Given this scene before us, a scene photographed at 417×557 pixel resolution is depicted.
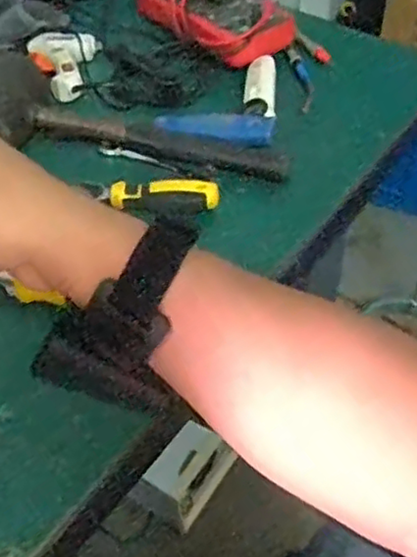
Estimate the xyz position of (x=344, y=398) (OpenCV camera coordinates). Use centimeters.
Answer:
(6.0, 5.2, 28.1)

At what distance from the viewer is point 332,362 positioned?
0.925 feet

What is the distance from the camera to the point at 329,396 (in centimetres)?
28.3

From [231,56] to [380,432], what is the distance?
478mm

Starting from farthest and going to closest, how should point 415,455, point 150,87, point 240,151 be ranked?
point 150,87 → point 240,151 → point 415,455

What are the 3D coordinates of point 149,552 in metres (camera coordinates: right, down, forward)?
(-0.054, 0.253, 0.603)

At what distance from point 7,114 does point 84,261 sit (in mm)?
316

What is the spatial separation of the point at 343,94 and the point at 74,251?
1.655 ft

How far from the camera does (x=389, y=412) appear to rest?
277 millimetres

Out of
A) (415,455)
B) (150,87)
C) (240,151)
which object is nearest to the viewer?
(415,455)

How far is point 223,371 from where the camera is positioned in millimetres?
288

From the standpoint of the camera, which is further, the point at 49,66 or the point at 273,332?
the point at 49,66

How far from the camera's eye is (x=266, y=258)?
57.5 cm

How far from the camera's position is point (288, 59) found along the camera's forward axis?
0.688 meters

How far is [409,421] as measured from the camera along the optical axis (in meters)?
0.275

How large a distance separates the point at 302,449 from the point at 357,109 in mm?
497

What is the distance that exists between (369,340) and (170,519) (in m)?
0.398

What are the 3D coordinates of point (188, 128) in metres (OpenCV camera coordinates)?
(-0.017, -0.131, 0.577)

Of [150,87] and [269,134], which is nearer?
[269,134]

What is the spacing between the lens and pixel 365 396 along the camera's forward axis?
11.00 inches

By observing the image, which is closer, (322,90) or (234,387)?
(234,387)

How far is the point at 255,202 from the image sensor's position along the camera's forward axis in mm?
574

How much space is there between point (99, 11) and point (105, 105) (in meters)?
0.174
